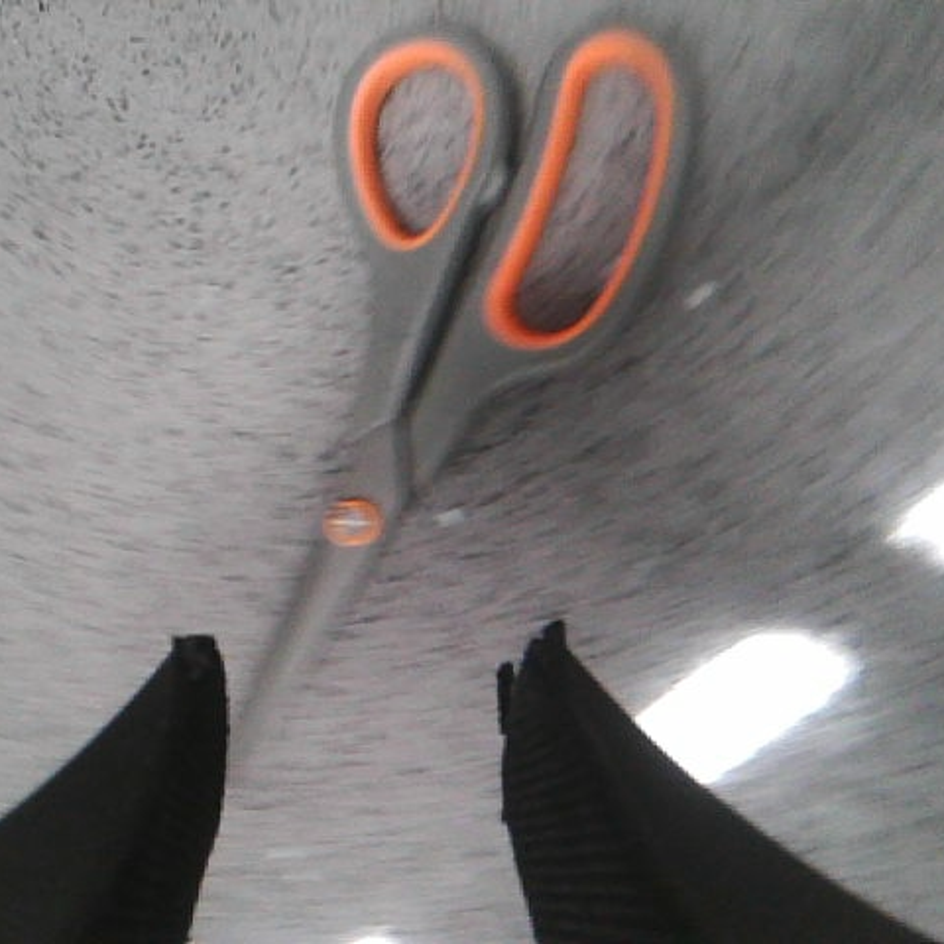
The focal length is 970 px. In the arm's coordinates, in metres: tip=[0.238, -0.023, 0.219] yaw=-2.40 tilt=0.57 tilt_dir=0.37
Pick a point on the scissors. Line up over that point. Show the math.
Scissors: pixel (451, 333)
Where the gripper would land: (606, 532)
Error right in the image ≈ -0.037 m
Error up in the image ≈ 0.039 m
Image right, in the arm's axes = (cos(yaw), sin(yaw)) = (cos(-2.40), sin(-2.40)) = (-0.737, -0.675)
Image up, in the arm's axes = (-sin(yaw), cos(yaw)) = (0.675, -0.737)
Move = error right × image right + error up × image up = -0.037 × (-0.737, -0.675) + 0.039 × (0.675, -0.737) = (0.054, -0.004) m
New position = tip + move = (0.238, -0.023) + (0.054, -0.004) = (0.292, -0.027) m
Distance to move = √(0.054² + (-0.004)²) = 0.054 m
Lined up to begin with (within 0.02 m)? 0.054 ≥ 0.02, so no
